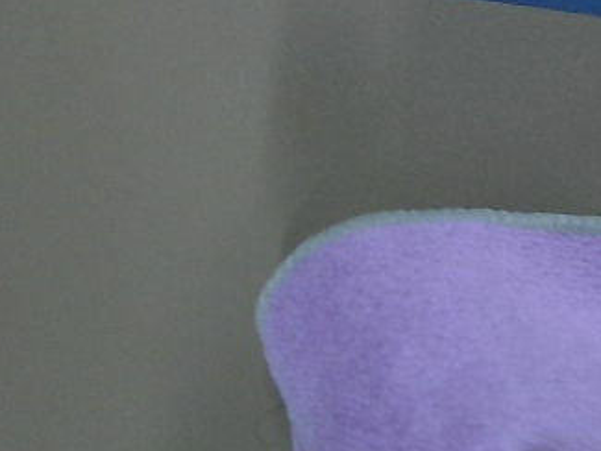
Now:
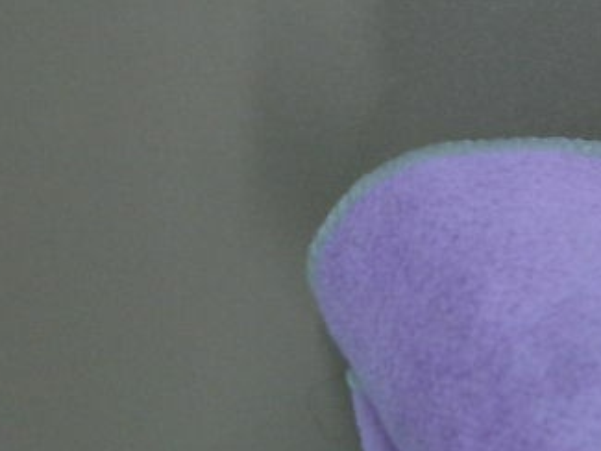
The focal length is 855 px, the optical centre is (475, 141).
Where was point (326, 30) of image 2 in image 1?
[289, 98]
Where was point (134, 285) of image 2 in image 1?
[106, 315]
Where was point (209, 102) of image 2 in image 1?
[182, 156]
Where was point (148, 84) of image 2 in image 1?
[129, 136]
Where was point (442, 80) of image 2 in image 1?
[390, 149]
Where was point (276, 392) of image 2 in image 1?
[227, 417]
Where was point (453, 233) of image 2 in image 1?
[377, 300]
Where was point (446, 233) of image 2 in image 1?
[371, 300]
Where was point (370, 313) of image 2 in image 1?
[303, 364]
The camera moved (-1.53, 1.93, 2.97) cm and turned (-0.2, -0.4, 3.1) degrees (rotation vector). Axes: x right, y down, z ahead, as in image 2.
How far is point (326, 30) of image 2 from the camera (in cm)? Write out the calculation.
In image 1: (289, 98)
Lens distortion: small
With the camera's turn undone = (289, 98) rotated by (0.2, 0.4, -3.1) degrees = (293, 105)
Disparity in y = 105 - 30 = 75 px
Pixels from centre = 105 - 141 = -36 px
Depth = (focal length * move down - pixels from centre * move ahead) / disparity = (855 * 1.93 - (-36) * 2.97) / 75 = (1650.15 - (-106.92)) / 75 = 1757.07 / 75 = 23.4 cm
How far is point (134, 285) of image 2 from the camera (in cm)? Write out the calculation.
In image 1: (106, 315)
Lens distortion: small
With the camera's turn undone = (106, 315) rotated by (0.2, 0.4, -3.1) degrees = (123, 331)
Disparity in y = 331 - 285 = 46 px
Pixels from centre = 331 - 141 = 190 px
Depth = (focal length * move down - pixels from centre * move ahead) / disparity = (855 * 1.93 - 190 * 2.97) / 46 = (1650.15 - 564.3) / 46 = 1085.85 / 46 = 23.6 cm
